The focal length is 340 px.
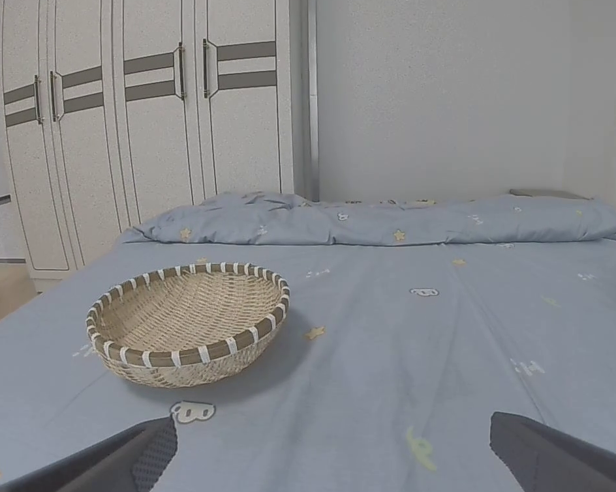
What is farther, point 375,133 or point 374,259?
point 375,133

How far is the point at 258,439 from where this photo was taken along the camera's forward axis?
0.981ft

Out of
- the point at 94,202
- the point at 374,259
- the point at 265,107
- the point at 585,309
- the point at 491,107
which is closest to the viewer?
the point at 585,309

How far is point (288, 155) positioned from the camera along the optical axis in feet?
4.497

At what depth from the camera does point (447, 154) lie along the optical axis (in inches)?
70.70

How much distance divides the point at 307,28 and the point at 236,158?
34.51 inches

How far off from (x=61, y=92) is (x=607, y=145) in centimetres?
270.7

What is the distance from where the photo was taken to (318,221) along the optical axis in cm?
94.2

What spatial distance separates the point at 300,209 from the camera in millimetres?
1030

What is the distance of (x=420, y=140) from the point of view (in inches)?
70.38

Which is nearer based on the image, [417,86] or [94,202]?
[94,202]

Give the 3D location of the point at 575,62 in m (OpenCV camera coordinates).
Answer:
(1.542, -1.091, 1.476)

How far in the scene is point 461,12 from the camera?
1.531 m

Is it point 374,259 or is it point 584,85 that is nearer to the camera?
point 374,259

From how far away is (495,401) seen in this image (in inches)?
12.59

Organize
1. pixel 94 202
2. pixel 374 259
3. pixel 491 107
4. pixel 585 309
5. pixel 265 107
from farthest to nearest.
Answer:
1. pixel 491 107
2. pixel 94 202
3. pixel 265 107
4. pixel 374 259
5. pixel 585 309

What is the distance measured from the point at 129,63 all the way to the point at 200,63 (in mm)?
337

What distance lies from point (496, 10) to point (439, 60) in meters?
0.474

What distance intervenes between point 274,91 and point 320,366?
118.7cm

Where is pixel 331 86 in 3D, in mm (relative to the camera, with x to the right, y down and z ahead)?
(122, -869, 1741)

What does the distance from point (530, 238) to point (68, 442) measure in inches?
42.87

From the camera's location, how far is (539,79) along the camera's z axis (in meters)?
1.597

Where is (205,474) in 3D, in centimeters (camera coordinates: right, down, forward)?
(-9.4, 20.2, 26.0)
